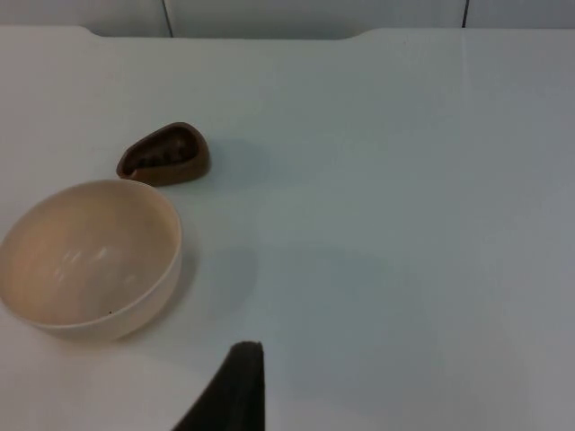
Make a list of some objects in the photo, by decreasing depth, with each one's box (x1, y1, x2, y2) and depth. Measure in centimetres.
1. brown wooden dish: [116, 122, 210, 186], 56.5 cm
2. beige plastic bowl: [0, 180, 181, 339], 50.1 cm

